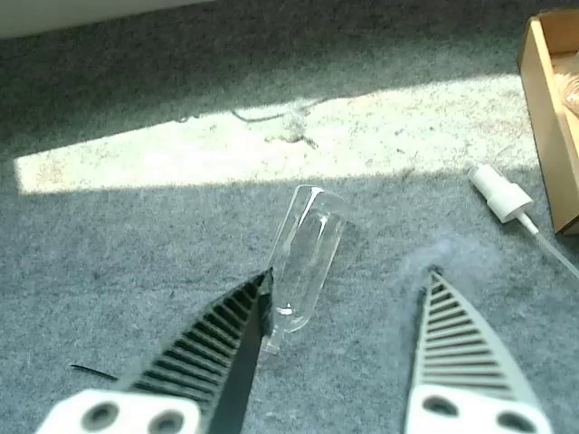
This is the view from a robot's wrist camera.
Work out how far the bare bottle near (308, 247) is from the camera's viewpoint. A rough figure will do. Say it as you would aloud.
thirty centimetres
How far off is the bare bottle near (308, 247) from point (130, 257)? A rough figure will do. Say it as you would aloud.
fourteen centimetres
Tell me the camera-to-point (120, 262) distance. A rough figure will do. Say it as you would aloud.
thirty-three centimetres
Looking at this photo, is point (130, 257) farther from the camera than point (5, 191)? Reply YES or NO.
NO
